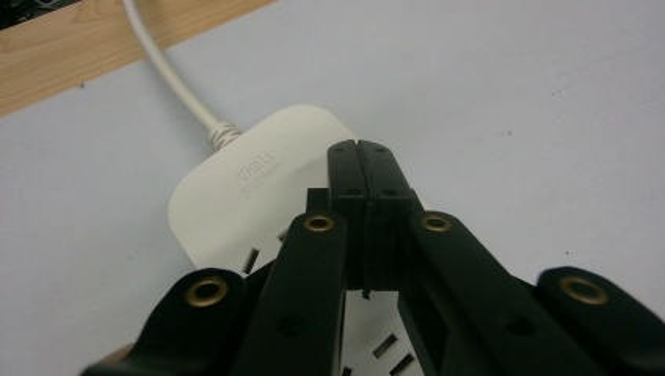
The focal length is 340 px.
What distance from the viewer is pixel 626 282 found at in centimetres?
12.5

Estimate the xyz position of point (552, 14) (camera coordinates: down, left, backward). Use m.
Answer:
(-0.095, -0.120, -0.185)

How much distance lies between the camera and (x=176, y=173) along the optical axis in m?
0.153

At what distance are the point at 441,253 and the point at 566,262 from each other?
9.6 centimetres

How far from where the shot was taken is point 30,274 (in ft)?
0.447

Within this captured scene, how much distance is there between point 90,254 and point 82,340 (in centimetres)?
3.3

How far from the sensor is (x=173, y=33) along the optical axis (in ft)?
0.712

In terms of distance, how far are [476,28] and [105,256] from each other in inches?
8.25

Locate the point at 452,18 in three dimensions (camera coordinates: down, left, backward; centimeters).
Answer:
(-9.4, -6.6, -18.7)

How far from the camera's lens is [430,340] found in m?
0.067

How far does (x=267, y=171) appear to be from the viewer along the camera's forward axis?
0.385 feet

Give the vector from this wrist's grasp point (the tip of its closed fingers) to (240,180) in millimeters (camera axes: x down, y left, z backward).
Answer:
(-4, 41, -5)

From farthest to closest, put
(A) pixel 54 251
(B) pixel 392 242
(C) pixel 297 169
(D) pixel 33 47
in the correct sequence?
(D) pixel 33 47 > (A) pixel 54 251 > (C) pixel 297 169 > (B) pixel 392 242

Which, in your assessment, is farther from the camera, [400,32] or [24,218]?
[400,32]

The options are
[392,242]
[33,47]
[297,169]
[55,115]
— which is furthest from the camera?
[33,47]

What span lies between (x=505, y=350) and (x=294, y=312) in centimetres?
3.1

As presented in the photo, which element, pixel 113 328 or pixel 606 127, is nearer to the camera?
pixel 113 328

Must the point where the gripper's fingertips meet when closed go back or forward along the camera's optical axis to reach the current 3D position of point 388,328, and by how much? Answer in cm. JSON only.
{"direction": "back", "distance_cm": 2.4}

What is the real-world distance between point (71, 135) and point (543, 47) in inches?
9.50

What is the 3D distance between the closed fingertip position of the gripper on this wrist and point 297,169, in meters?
0.024

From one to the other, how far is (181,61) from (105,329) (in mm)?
134

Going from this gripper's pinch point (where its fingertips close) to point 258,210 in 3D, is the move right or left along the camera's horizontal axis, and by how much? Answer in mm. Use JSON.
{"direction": "left", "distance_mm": 34}

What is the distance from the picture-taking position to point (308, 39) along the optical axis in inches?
7.27

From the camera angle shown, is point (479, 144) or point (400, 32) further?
point (400, 32)

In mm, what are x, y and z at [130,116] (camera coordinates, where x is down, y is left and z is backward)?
(-36, 100, -168)

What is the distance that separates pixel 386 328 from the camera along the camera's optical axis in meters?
0.087

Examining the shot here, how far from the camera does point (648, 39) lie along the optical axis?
6.86 inches
